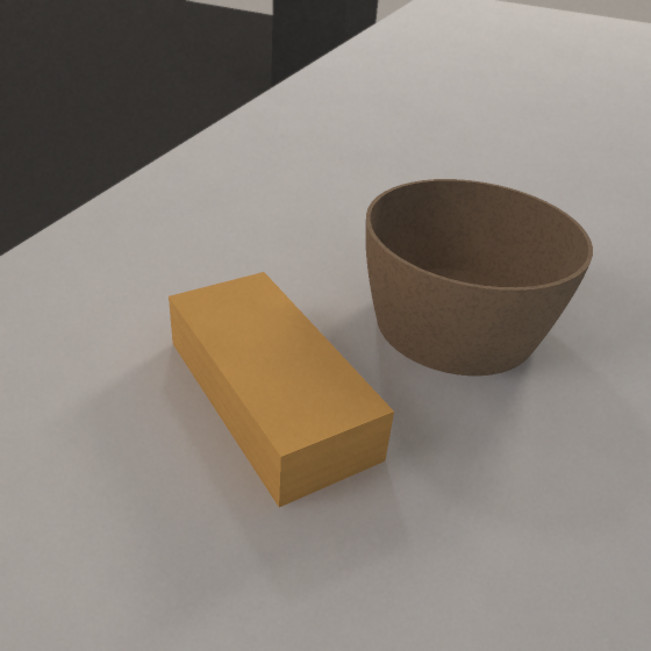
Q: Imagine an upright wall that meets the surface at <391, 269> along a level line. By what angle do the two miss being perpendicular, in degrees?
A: 84
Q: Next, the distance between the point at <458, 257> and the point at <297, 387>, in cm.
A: 15.4
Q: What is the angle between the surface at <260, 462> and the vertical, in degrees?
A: 0
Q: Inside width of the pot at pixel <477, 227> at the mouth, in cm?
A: 10.0
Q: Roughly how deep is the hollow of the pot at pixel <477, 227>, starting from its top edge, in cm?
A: 4.9
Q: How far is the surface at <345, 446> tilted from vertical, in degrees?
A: 0
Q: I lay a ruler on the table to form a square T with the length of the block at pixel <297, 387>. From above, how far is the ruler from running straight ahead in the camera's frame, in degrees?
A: 59
